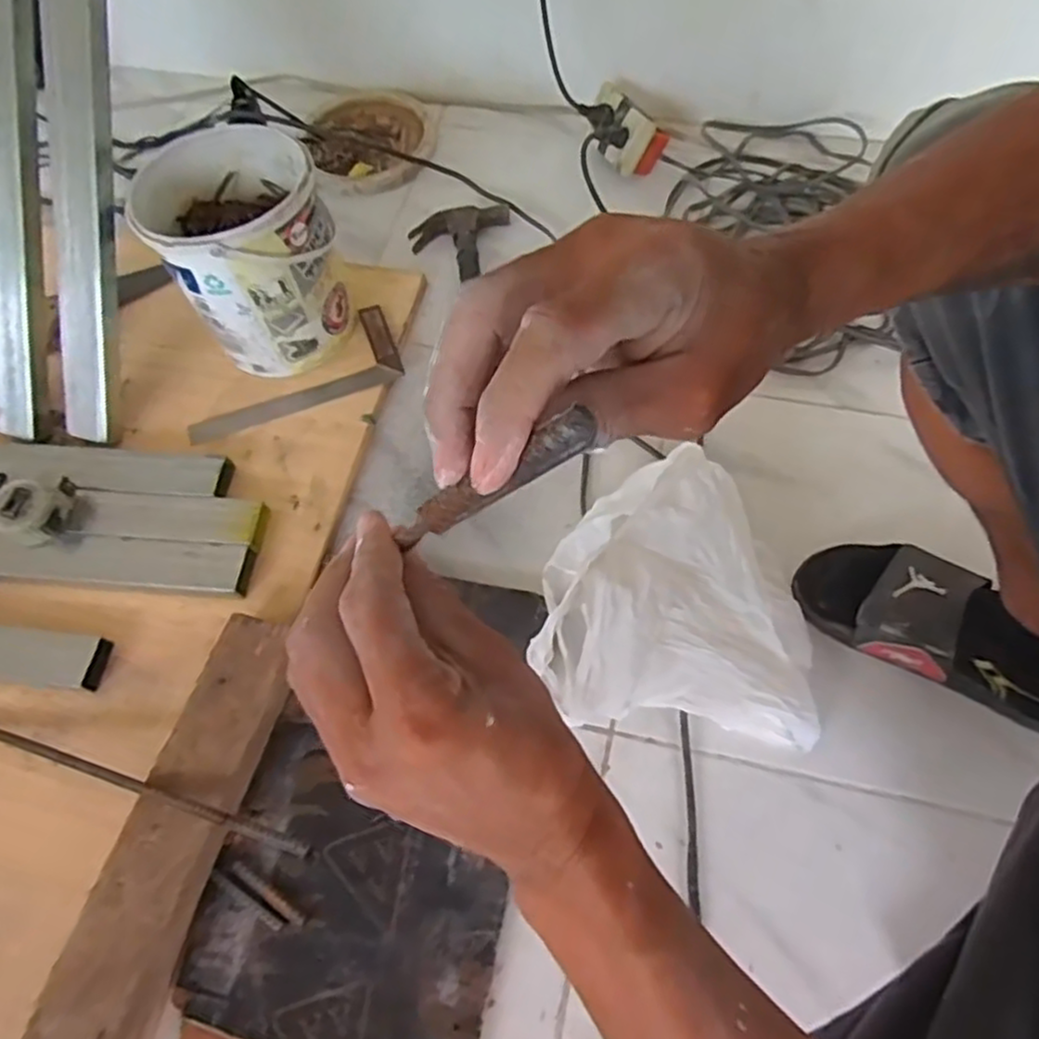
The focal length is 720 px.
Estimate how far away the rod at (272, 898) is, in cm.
60.6
